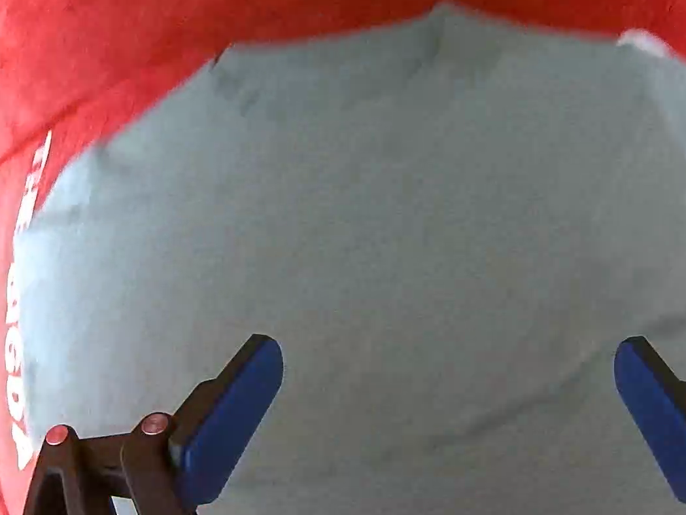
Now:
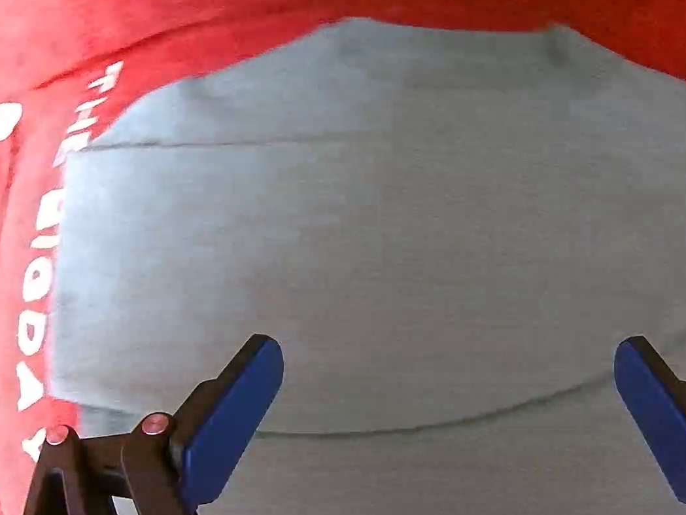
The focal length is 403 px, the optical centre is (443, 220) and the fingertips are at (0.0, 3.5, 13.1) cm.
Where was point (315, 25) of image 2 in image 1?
[200, 67]
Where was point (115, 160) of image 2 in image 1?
[54, 230]
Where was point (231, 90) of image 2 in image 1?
[137, 145]
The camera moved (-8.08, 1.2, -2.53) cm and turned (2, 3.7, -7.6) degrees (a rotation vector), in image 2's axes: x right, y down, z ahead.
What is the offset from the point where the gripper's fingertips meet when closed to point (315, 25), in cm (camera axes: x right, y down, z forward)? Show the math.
Match in image 1: (200, 67)
Lens distortion: too large to triangulate
Depth by eye ≈ 22.4 cm
Right of the camera ≈ -8.1 cm
Down from the camera ≈ -12.3 cm
From the fingertips = (right, down, depth) − fingertips = (-8.1, -12.3, 22.4) − (0.0, 3.5, 13.1) = (-8.1, -15.8, 9.3) cm
Is that point where the fingertips would close? no
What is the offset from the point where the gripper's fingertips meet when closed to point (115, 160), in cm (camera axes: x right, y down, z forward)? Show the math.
Match in image 1: (54, 230)
Lens distortion: too large to triangulate
Depth by eye ≈ 18.8 cm
Right of the camera ≈ -20.6 cm
Down from the camera ≈ -3.7 cm
From the fingertips = (right, down, depth) − fingertips = (-20.6, -3.7, 18.8) − (0.0, 3.5, 13.1) = (-20.6, -7.2, 5.7) cm
Is that point where the fingertips would close? no
